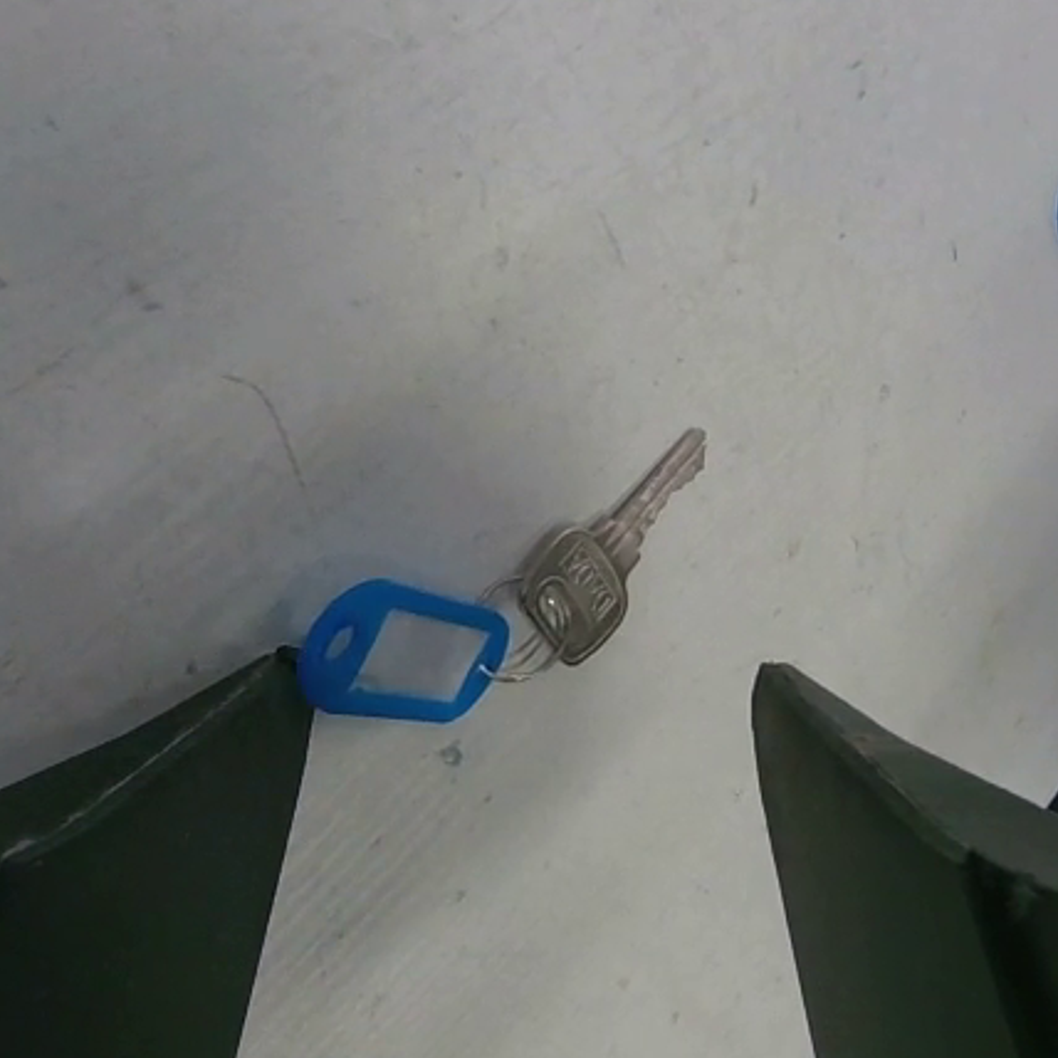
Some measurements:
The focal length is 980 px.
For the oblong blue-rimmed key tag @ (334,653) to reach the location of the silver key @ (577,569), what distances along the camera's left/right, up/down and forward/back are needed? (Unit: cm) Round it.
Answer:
Right by 4 centimetres, up by 1 centimetre, forward by 3 centimetres.
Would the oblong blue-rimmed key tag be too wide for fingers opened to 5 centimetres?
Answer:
No.
